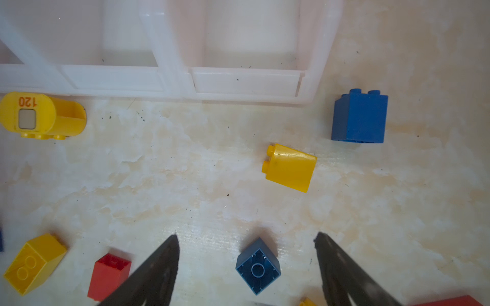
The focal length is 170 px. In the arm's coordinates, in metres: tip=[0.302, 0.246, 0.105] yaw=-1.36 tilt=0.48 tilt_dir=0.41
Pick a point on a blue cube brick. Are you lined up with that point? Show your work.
Blue cube brick: pixel (257, 267)
Spot straight below the gripper: (253, 195)
Error right in the picture ≈ 0.004 m
Error up in the picture ≈ -0.060 m
Picture right, in the arm's axes = (cos(yaw), sin(yaw)) = (cos(-1.36), sin(-1.36)) = (0.209, -0.978)
Picture up, in the arm's axes = (-sin(yaw), cos(yaw)) = (0.978, 0.209)
Move = error right × picture right + error up × picture up = 0.004 × (0.209, -0.978) + (-0.060) × (0.978, 0.209) = (-0.058, -0.016) m
New position = tip + move = (0.302, 0.246) + (-0.058, -0.016) = (0.244, 0.230) m
Length of the move = √((-0.058)² + (-0.016)²) = 0.060 m
Lined up (within 0.02 m)? 0.060 ≥ 0.02, so no
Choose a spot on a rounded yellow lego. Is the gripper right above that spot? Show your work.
Rounded yellow lego: pixel (51, 115)
Spot straight below the gripper: (253, 195)
Error right in the picture ≈ -0.199 m
Error up in the picture ≈ 0.079 m
Picture right, in the arm's axes = (cos(yaw), sin(yaw)) = (cos(-1.36), sin(-1.36)) = (0.209, -0.978)
Picture up, in the arm's axes = (-sin(yaw), cos(yaw)) = (0.978, 0.209)
Move = error right × picture right + error up × picture up = -0.199 × (0.209, -0.978) + 0.079 × (0.978, 0.209) = (0.036, 0.211) m
New position = tip + move = (0.302, 0.246) + (0.036, 0.211) = (0.338, 0.457) m
Length of the move = √(0.036² + 0.211²) = 0.214 m
Lined up (within 0.02 m)? 0.214 ≥ 0.02, so no
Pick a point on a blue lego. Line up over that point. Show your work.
Blue lego: pixel (359, 111)
Spot straight below the gripper: (253, 195)
Error right in the picture ≈ 0.094 m
Error up in the picture ≈ 0.079 m
Picture right, in the arm's axes = (cos(yaw), sin(yaw)) = (cos(-1.36), sin(-1.36)) = (0.209, -0.978)
Picture up, in the arm's axes = (-sin(yaw), cos(yaw)) = (0.978, 0.209)
Move = error right × picture right + error up × picture up = 0.094 × (0.209, -0.978) + 0.079 × (0.978, 0.209) = (0.097, -0.075) m
New position = tip + move = (0.302, 0.246) + (0.097, -0.075) = (0.399, 0.171) m
Length of the move = √(0.097² + (-0.075)²) = 0.123 m
Lined up before the move (within 0.02 m)? 0.123 ≥ 0.02, so no
